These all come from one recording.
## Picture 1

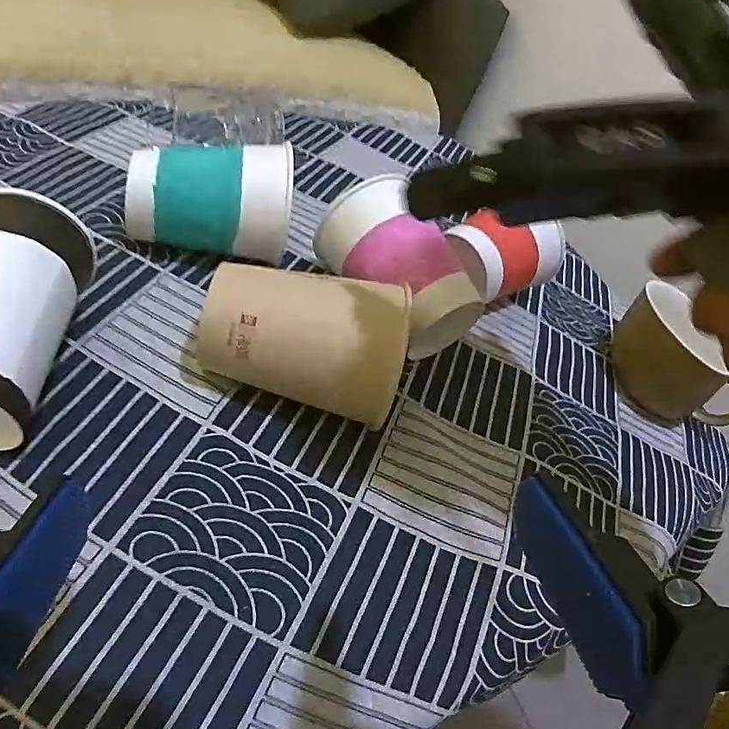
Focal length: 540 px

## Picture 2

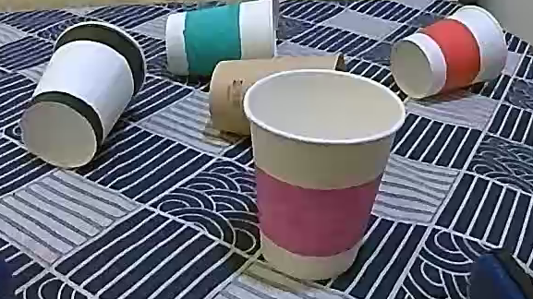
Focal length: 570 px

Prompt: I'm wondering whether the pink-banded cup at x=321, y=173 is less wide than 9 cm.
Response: yes

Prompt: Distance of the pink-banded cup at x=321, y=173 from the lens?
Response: 24.5 cm

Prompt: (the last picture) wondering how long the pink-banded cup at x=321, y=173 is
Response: 10.7 cm

